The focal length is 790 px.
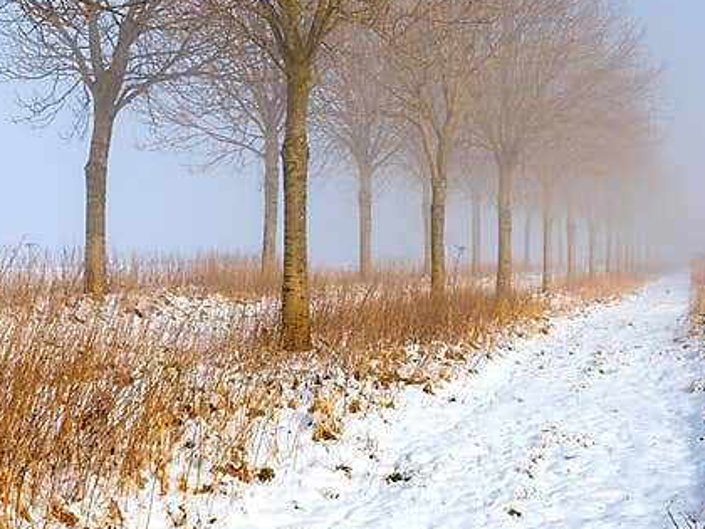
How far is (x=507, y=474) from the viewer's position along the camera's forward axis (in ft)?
19.0

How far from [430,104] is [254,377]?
894 centimetres

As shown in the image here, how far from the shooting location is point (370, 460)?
20.6 feet

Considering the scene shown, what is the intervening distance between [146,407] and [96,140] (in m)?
9.20

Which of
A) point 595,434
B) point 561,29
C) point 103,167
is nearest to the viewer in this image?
point 595,434

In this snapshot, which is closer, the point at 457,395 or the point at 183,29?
the point at 457,395

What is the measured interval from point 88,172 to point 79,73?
5.91 feet

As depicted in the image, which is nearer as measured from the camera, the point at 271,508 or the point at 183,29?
the point at 271,508

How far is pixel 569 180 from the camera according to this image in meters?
29.6

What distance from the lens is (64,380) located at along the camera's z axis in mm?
5456

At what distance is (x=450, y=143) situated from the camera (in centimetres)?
1528

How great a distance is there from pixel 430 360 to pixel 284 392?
2.79 metres

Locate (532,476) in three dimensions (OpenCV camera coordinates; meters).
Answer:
(1.28, 1.47, 5.72)

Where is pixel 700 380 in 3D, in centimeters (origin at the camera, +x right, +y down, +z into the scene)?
(389, 126, 889)

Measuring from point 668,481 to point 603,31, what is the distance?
1635cm

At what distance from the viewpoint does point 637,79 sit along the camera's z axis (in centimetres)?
2273

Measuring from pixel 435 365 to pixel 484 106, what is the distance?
30.6ft

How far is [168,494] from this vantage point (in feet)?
16.7

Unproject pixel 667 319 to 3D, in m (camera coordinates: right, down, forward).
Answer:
(6.63, 1.12, 16.64)

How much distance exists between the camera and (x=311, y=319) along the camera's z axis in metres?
10.6

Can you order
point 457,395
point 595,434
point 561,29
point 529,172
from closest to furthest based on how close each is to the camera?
point 595,434
point 457,395
point 561,29
point 529,172

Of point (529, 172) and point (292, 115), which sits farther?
point (529, 172)

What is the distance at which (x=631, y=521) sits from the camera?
4.71 m
